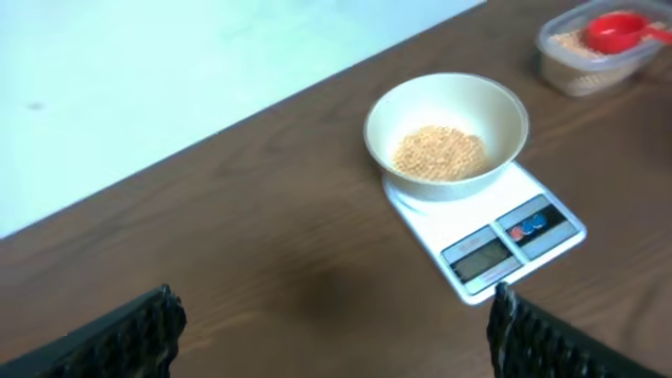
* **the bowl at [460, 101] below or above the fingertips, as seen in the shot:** above
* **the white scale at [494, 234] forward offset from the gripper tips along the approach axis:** 239 mm
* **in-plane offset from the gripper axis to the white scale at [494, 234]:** right by 168 mm and down by 134 mm
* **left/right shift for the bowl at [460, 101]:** right by 151 mm
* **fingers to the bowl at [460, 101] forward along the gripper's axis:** 357 mm
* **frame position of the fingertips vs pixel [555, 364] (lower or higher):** higher
